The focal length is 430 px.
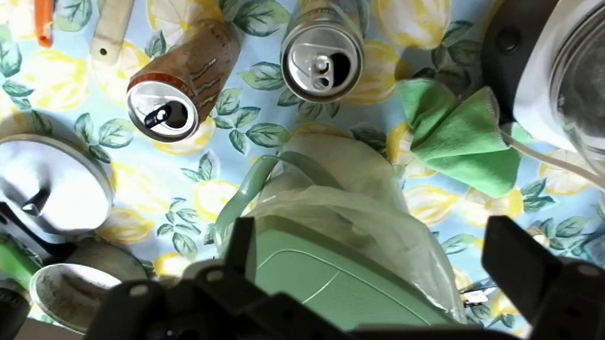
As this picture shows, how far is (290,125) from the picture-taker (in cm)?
48.3

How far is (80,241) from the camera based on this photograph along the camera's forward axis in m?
0.61

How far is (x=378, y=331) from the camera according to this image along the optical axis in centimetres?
9.4

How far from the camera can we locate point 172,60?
0.32m

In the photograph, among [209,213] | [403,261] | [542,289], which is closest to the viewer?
[542,289]

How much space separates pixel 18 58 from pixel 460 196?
0.53 metres

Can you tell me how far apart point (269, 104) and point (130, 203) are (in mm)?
248

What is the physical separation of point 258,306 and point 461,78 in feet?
1.33

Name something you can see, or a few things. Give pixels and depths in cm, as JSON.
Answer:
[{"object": "green lid", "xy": [337, 277], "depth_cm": 29.3}, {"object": "white pot lid", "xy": [49, 184], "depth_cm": 52.6}, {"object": "orange-brown can", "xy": [174, 96], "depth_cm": 30.6}, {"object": "coffee maker", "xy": [534, 83], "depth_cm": 39.1}, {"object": "green cloth", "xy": [458, 142], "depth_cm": 43.0}, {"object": "silver can", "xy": [323, 62], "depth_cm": 28.4}]

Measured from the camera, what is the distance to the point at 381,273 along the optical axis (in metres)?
0.29

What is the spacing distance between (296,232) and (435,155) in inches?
8.90

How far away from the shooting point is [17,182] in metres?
0.53

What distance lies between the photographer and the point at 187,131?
327 mm

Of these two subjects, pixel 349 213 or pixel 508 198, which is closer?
pixel 349 213

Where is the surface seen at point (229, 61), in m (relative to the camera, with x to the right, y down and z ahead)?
(-0.069, -0.101, 0.398)

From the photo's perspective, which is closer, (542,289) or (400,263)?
(542,289)

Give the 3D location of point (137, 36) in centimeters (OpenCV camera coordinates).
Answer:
(-17.0, -13.8, 43.9)

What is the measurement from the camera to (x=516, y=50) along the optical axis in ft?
1.27
